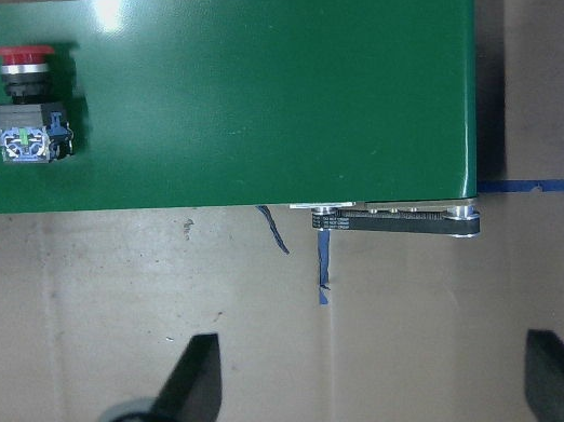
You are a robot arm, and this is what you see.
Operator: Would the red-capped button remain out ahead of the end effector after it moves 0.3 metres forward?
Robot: No
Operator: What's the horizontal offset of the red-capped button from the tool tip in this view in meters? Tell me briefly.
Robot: Should be 0.229 metres to the left.
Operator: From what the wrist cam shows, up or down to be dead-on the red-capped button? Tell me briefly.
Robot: In the picture, up.
